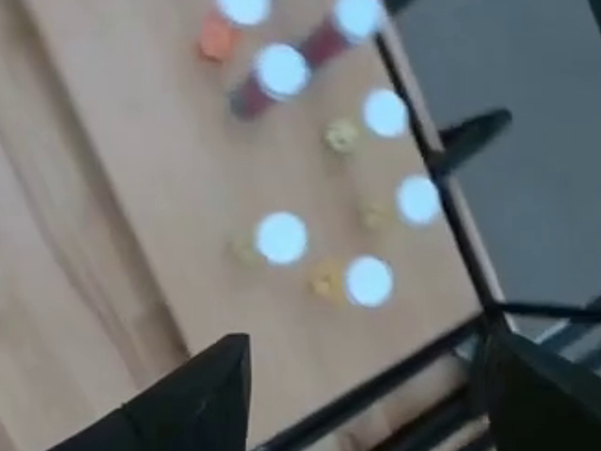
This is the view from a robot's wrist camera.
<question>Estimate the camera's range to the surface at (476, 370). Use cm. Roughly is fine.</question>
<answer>Estimated at 44 centimetres.</answer>
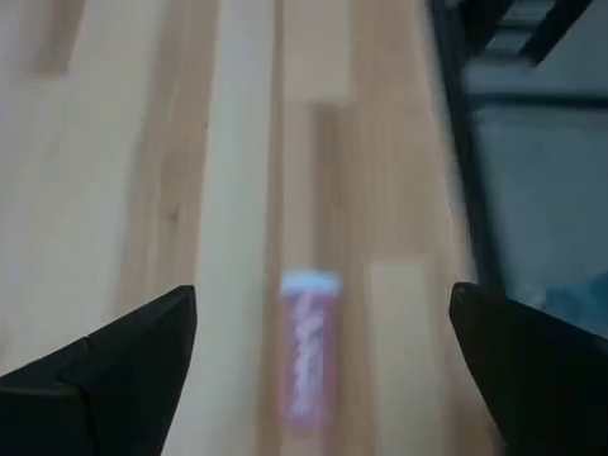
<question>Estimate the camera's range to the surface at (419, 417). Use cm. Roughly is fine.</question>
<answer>Estimated at 19 centimetres.</answer>
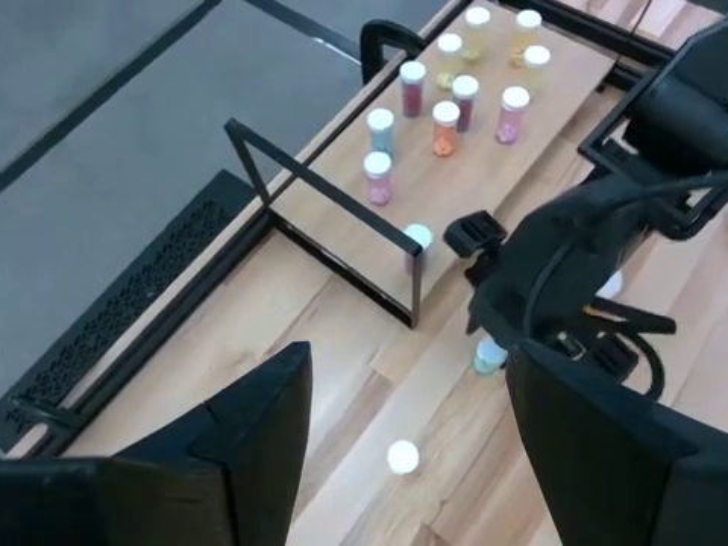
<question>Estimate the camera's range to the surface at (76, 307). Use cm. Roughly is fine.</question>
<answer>Estimated at 148 centimetres.</answer>
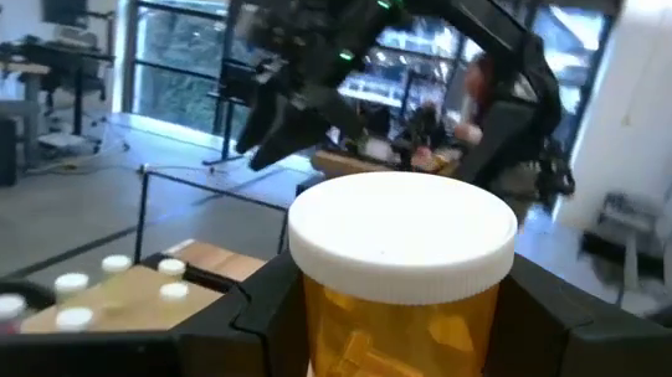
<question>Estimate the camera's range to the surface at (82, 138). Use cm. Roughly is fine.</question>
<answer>Estimated at 382 centimetres.</answer>
